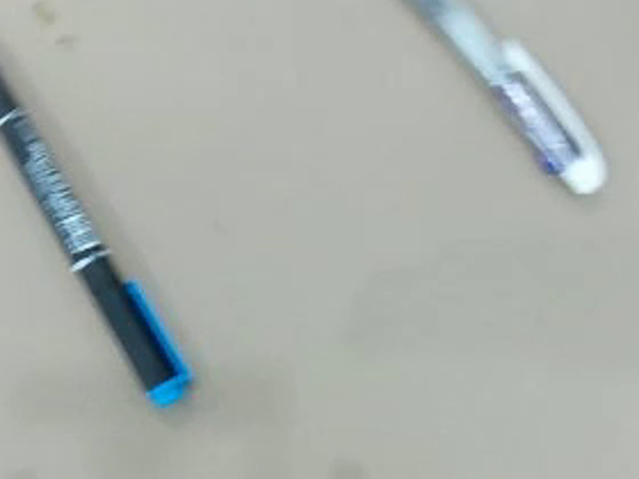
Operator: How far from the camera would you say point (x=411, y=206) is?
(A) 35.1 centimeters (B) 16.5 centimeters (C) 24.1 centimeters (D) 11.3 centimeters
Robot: (C)
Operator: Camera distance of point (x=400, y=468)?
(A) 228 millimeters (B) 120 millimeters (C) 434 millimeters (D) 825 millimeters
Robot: (A)
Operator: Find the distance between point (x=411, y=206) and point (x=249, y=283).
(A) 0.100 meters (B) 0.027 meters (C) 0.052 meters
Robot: (C)
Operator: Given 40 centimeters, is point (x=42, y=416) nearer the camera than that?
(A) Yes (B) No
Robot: (A)
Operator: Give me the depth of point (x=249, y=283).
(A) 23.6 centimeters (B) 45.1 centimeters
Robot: (A)
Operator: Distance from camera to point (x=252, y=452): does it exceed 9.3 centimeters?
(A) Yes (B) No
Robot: (A)
